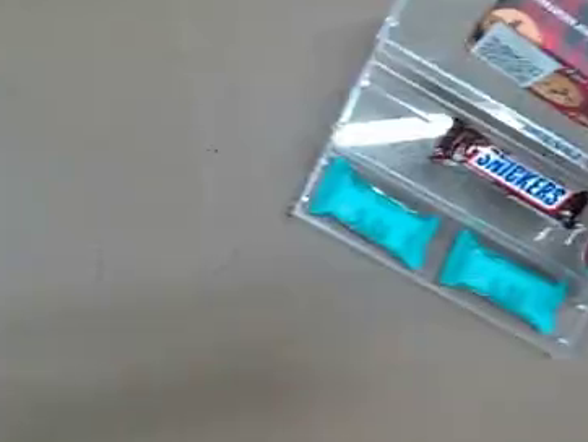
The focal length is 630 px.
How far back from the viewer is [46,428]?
65.7cm

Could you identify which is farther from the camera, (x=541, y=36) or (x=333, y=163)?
(x=333, y=163)

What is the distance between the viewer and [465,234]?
612mm

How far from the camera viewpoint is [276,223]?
2.099 feet

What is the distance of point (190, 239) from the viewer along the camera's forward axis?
0.644m

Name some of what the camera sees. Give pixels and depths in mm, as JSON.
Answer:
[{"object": "dark chocolate bar", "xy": [514, 174], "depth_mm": 527}]

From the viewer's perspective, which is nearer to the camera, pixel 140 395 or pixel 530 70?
pixel 530 70

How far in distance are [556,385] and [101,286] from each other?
48.2 centimetres

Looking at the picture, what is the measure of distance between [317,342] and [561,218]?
0.267 meters

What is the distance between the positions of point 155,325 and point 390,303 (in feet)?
0.795

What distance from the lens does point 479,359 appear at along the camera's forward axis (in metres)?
0.635

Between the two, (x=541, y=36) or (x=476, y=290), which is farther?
(x=476, y=290)

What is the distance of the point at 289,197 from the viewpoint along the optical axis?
638mm

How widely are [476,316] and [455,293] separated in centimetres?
3.3

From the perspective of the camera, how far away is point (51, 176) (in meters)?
0.647

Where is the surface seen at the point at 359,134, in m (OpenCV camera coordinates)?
(0.066, -0.085, 0.626)

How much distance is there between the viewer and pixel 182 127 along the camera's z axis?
25.20 inches

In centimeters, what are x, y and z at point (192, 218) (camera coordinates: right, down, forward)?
(-10.1, -0.2, 64.3)
